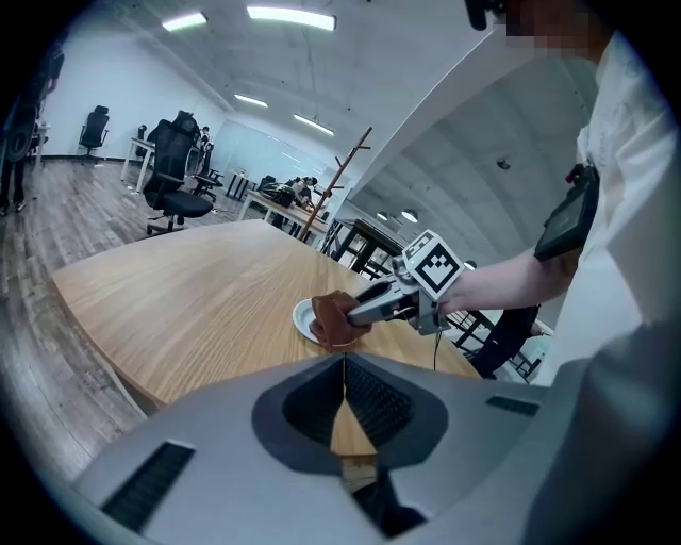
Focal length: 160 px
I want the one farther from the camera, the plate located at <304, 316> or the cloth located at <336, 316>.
The plate
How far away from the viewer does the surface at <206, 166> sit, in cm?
236cm
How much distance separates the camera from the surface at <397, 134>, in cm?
138cm
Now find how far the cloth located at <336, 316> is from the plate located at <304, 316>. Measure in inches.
4in
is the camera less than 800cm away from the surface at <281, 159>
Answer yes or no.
Yes
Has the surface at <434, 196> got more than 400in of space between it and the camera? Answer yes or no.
No
